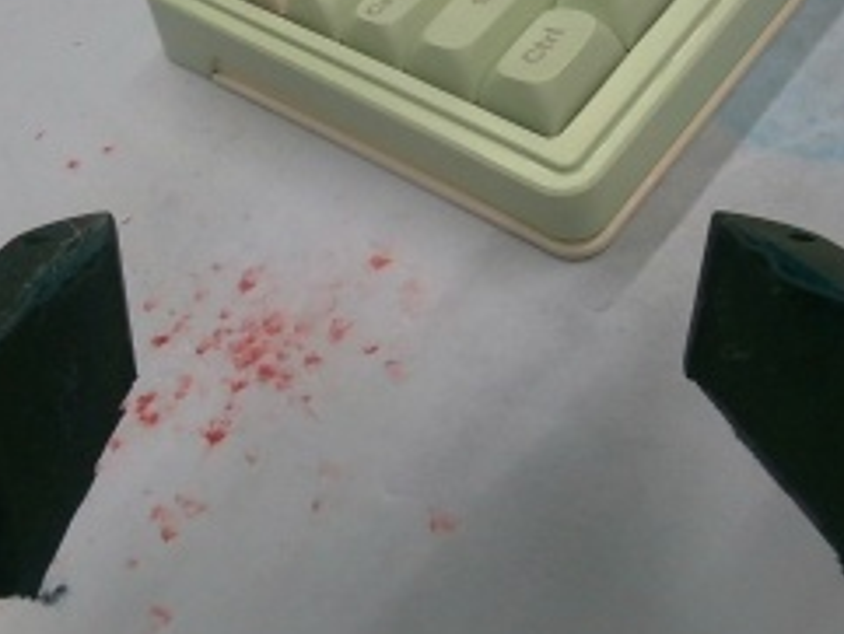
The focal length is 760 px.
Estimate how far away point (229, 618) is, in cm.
13.7
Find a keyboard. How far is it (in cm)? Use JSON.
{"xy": [509, 36], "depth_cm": 14.5}
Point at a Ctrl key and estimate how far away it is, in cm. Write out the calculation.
Location: (565, 54)
Edge pixels: (512, 116), (594, 20)
Apparent size = √((594 - 512)² + (116 - 20)²) = 126 px
Real size ≈ 2.2 cm
Distance = focal length × real size / apparent size = 760 × 2.2 / 126 = 13.3 cm
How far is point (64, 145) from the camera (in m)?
0.23
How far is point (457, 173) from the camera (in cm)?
15.2
